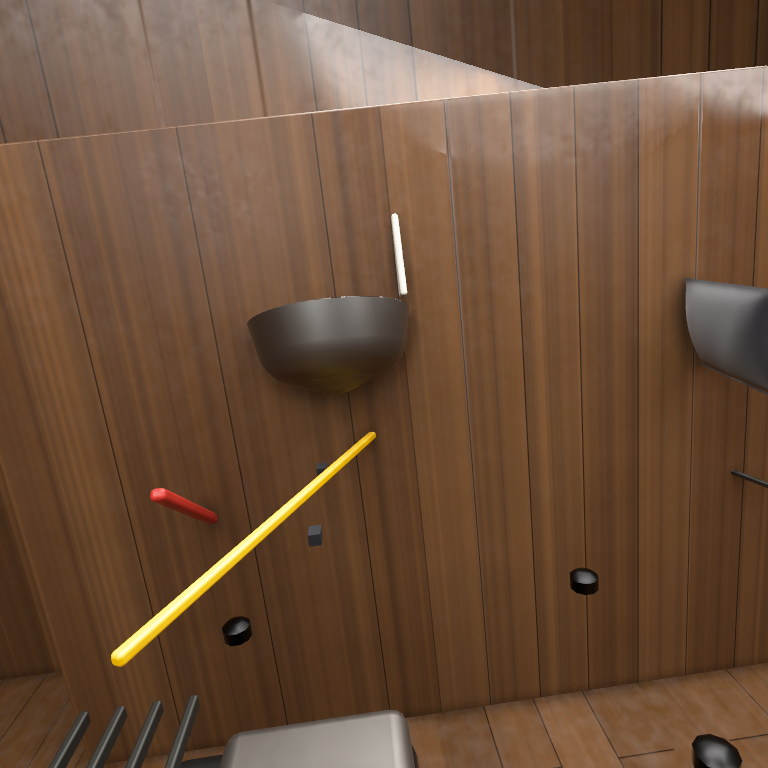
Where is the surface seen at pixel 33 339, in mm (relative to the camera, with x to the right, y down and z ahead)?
(-772, -98, 1187)

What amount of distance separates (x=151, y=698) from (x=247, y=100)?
63.67 inches

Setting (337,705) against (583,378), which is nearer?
(583,378)

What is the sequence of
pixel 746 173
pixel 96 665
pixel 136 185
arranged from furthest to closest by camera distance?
pixel 96 665 > pixel 746 173 > pixel 136 185

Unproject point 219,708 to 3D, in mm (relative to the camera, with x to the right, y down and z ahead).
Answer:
(-439, 865, 1439)

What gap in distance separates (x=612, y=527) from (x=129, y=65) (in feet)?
5.76

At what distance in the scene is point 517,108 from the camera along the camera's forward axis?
1.15m

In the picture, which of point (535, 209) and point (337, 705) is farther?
point (337, 705)

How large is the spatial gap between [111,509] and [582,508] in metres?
1.16

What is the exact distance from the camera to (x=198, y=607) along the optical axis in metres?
1.37

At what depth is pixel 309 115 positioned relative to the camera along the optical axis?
1124 mm

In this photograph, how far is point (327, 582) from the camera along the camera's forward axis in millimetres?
1376

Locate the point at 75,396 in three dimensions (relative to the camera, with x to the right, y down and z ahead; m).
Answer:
(-0.699, 0.028, 1.222)

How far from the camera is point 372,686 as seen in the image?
1457 mm

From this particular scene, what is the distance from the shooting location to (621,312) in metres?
1.27

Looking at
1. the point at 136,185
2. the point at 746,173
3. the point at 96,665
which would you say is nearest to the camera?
the point at 136,185

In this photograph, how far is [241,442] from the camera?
1275mm

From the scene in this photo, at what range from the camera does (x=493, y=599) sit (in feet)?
4.67

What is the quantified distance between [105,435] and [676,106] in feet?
4.83

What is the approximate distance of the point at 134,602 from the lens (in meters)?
1.35

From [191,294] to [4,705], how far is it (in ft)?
5.01

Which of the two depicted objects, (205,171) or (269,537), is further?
(269,537)

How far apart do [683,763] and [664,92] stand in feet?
5.05
